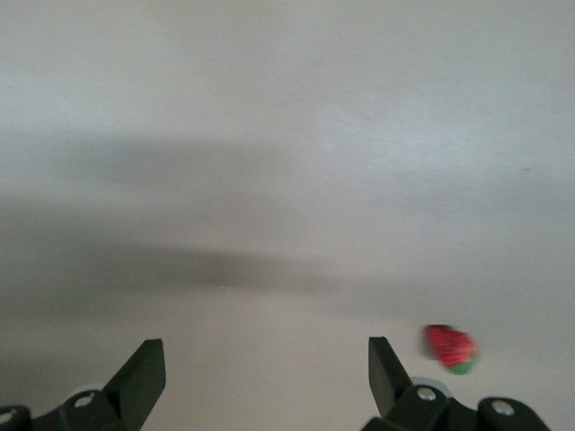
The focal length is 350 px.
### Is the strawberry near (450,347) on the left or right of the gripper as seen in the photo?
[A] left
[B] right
B

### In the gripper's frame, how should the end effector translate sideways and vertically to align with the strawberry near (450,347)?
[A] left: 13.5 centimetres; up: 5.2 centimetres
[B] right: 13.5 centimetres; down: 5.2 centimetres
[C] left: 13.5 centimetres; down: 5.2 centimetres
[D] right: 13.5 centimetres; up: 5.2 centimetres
B

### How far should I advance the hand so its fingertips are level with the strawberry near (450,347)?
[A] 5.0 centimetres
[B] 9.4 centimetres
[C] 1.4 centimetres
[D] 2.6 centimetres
B

